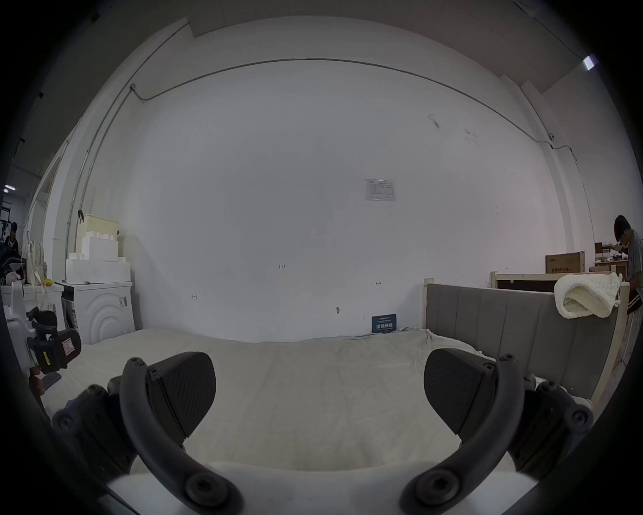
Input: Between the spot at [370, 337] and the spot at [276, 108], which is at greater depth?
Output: the spot at [276, 108]
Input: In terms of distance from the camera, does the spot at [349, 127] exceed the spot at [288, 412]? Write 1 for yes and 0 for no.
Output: 1
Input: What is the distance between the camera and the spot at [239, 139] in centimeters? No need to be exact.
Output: 120 centimeters
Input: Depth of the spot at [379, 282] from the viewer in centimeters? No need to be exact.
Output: 120 centimeters
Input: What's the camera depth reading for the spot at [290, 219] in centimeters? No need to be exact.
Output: 119 centimeters
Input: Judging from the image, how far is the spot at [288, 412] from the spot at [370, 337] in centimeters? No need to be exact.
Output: 73 centimeters
